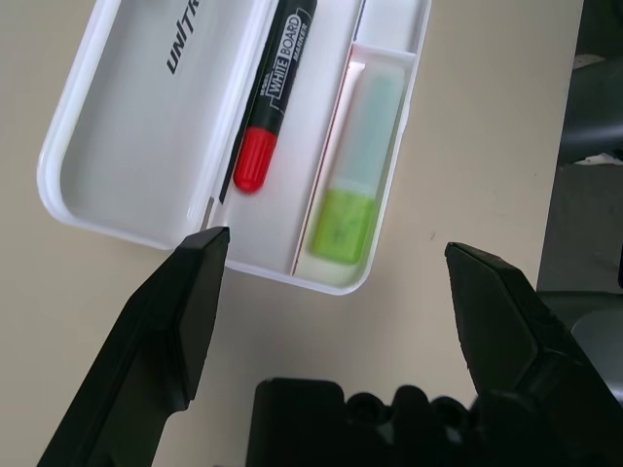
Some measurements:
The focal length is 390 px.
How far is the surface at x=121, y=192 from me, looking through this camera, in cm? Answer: ~14.4 cm
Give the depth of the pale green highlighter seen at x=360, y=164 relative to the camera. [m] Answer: ~0.204 m
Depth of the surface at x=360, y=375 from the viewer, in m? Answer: ~0.191 m
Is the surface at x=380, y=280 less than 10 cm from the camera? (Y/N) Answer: N
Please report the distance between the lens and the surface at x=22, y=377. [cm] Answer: ~19.6 cm
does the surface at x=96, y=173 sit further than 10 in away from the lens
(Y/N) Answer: N
